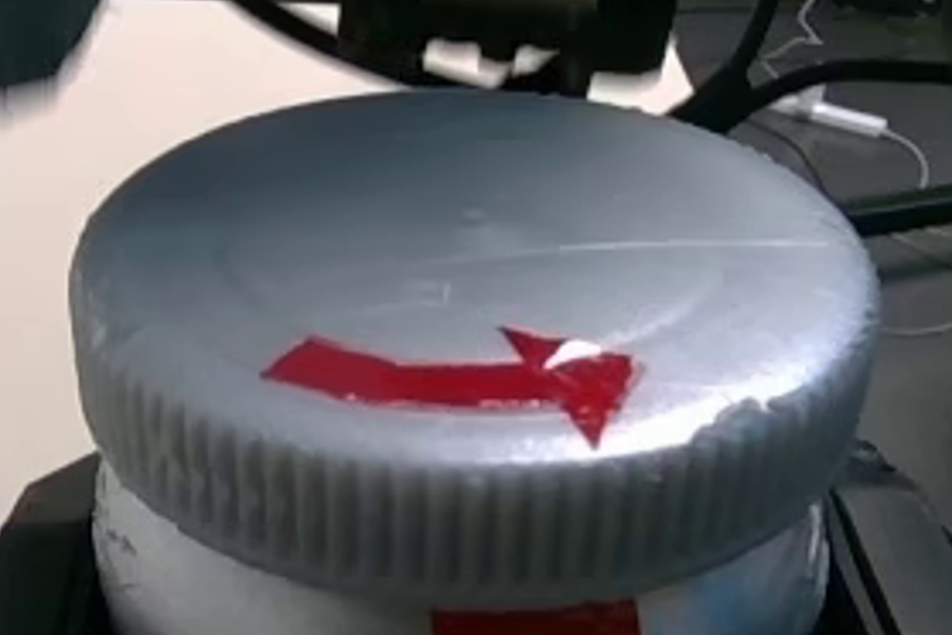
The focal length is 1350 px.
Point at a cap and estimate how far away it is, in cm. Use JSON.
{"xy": [452, 346], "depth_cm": 8.3}
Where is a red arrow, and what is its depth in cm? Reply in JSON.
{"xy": [571, 377], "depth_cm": 8.0}
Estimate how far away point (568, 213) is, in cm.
9.7
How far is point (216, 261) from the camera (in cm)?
9.1
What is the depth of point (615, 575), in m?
0.08
